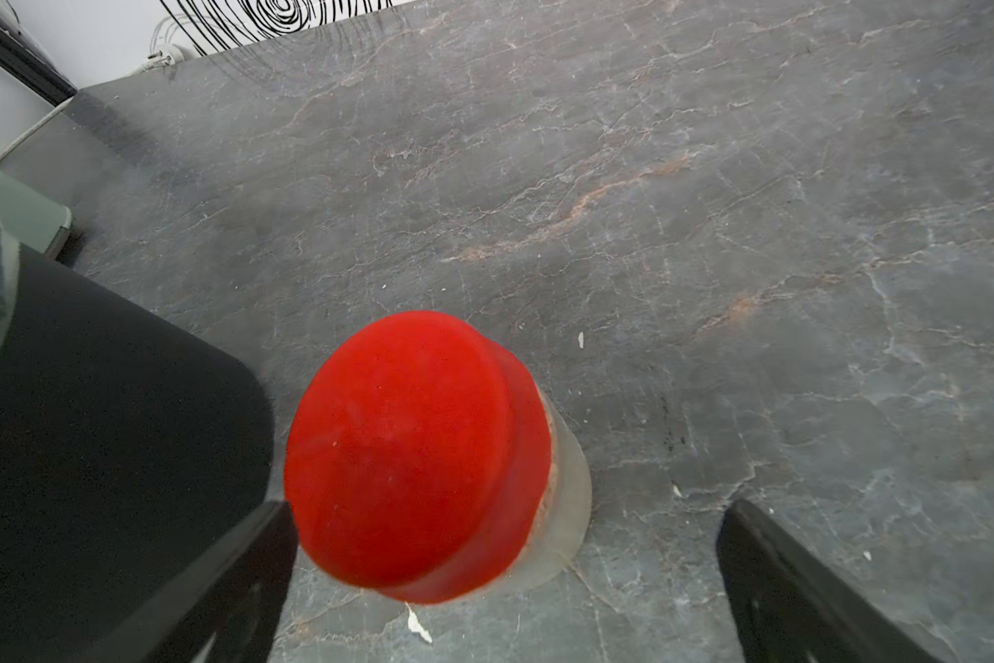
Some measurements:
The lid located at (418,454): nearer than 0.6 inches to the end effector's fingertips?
no
